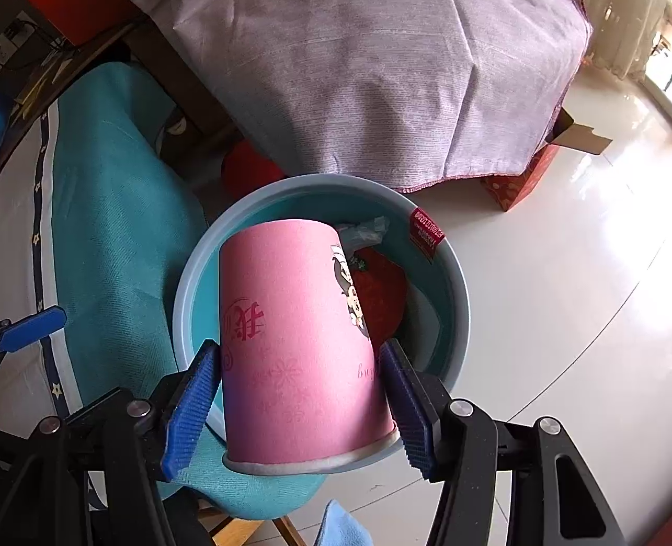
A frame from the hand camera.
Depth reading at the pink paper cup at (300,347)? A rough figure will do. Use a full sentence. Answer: The camera's distance to the pink paper cup at (300,347) comes out to 9 centimeters.
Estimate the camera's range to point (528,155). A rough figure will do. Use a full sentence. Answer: In this image, the depth of point (528,155) is roughly 39 centimeters.
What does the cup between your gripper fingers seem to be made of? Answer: Paper or thin card
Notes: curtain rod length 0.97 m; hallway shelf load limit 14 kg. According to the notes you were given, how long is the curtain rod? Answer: The curtain rod is 0.97 m long.
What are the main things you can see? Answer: Cup, round bin, cloths, cardboard box, tiled floor
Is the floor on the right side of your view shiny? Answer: Yes, the floor there is reflecting light.
